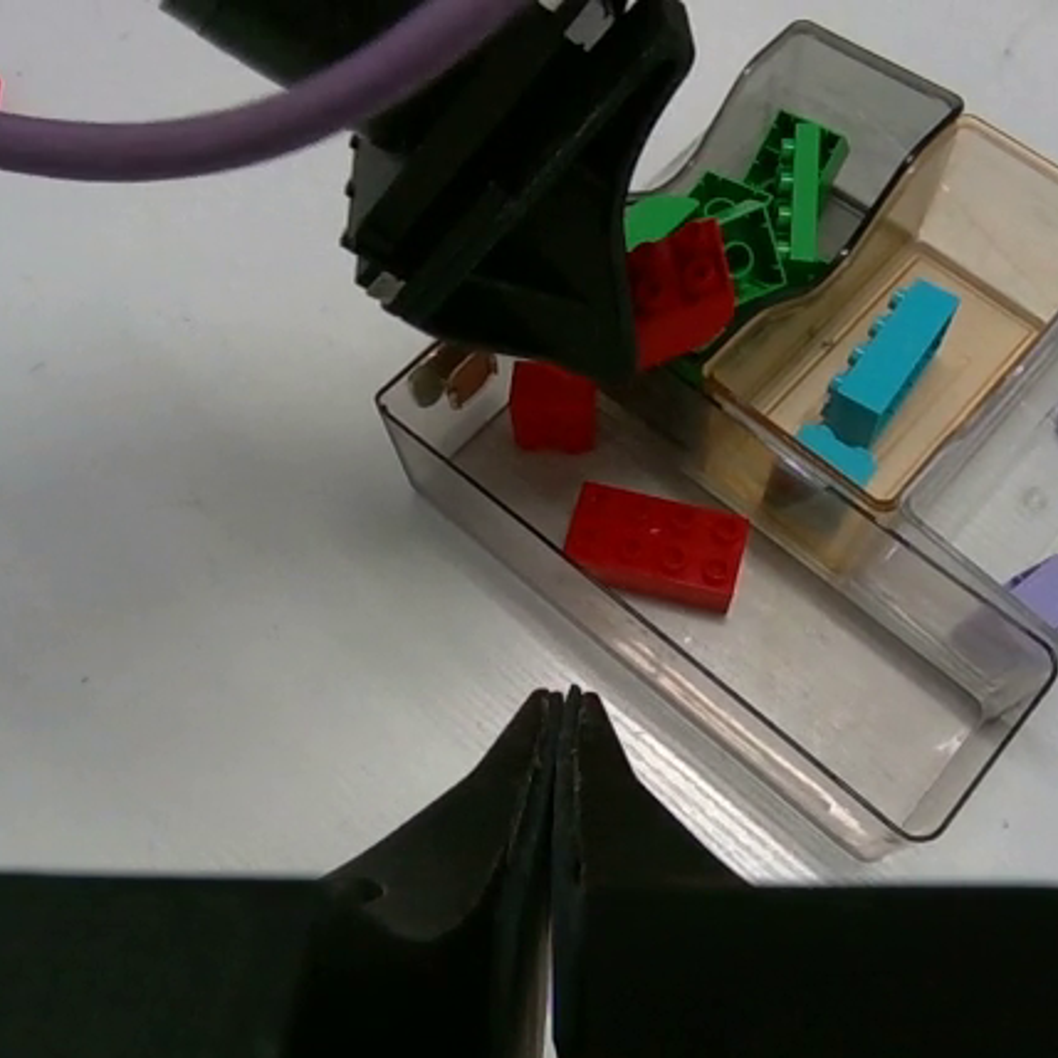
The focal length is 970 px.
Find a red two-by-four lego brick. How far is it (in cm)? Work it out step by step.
Pixel: (547, 406)
Edge pixels: (510, 406), (594, 406)
Apparent span = 594 - 510 = 84 px
Actual span: about 3.1 cm
Distance from the camera = focal length * actual span / apparent span = 970 * 3.1 / 84 = 35.8 cm
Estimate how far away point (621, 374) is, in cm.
29.8
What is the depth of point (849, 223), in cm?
42.6
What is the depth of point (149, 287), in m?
0.418
